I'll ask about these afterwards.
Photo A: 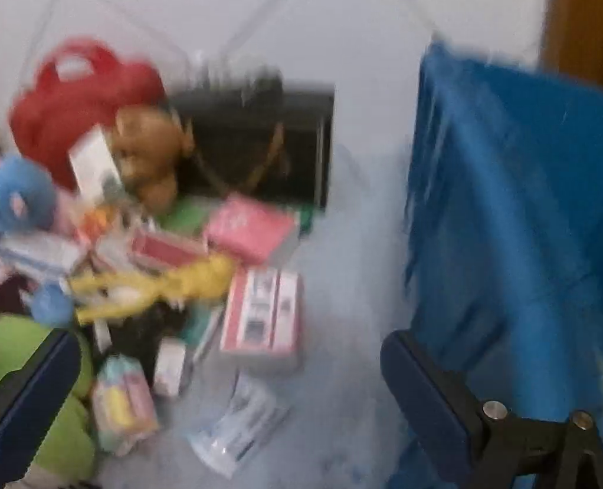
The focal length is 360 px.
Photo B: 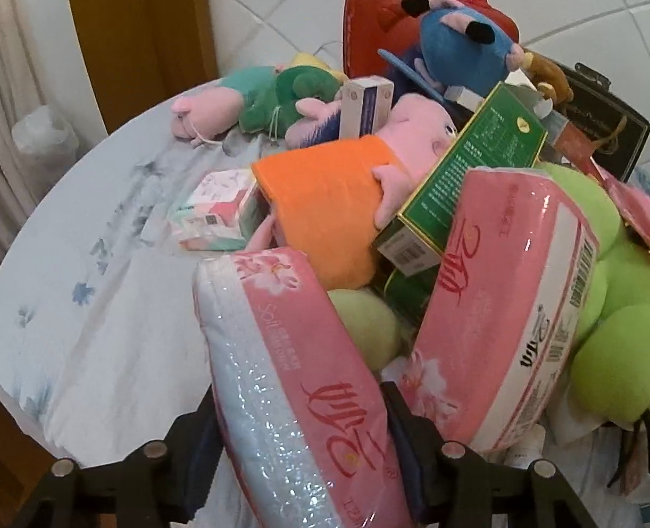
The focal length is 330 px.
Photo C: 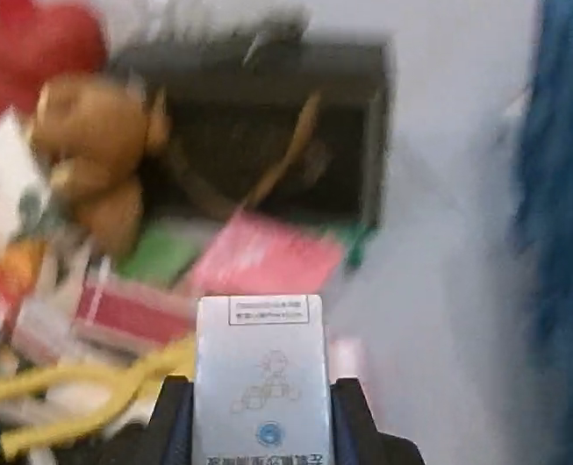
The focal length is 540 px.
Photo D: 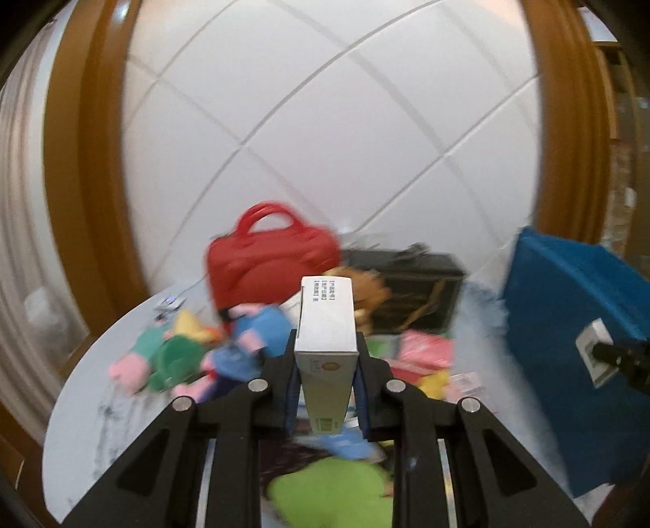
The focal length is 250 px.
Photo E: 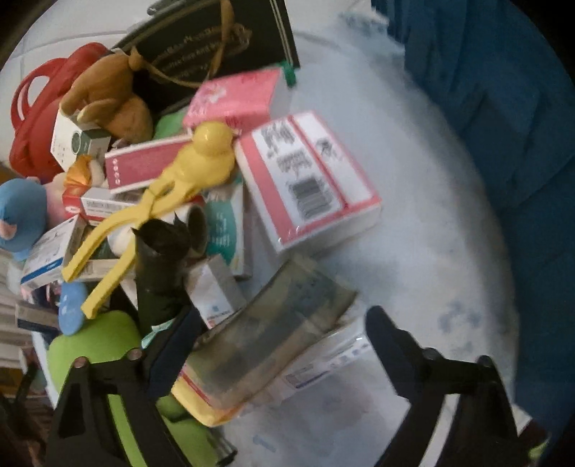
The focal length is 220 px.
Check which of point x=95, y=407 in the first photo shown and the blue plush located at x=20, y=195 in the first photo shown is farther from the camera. the blue plush located at x=20, y=195 in the first photo shown
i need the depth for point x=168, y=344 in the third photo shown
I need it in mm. approx. 376 millimetres
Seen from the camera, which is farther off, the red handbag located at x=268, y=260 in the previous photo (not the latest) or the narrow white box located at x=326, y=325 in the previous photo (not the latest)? the red handbag
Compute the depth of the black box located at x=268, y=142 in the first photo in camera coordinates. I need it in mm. approx. 480 millimetres
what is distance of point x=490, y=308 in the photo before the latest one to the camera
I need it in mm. approx. 643 millimetres
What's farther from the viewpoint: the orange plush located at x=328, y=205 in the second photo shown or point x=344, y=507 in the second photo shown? the orange plush located at x=328, y=205 in the second photo shown
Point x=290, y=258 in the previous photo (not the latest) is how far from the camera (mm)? approx. 481 millimetres
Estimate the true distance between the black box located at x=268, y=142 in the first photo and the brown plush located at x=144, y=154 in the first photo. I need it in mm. approx. 169 millimetres
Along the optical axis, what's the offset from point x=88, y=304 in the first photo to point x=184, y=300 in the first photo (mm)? approx. 66 millimetres
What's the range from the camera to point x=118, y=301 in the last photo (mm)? approx. 182 millimetres
